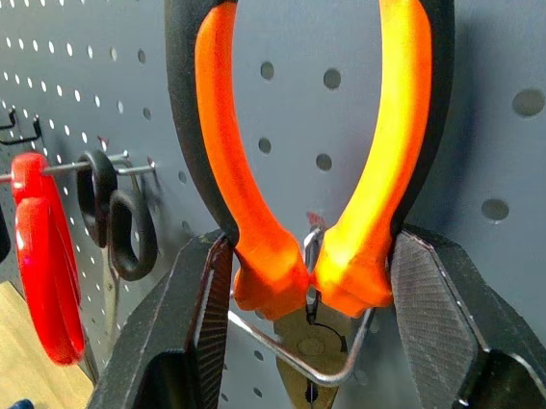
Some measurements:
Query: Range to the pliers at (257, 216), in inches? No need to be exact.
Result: 3 in
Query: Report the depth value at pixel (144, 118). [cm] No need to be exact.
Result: 20 cm
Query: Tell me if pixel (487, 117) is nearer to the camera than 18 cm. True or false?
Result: true
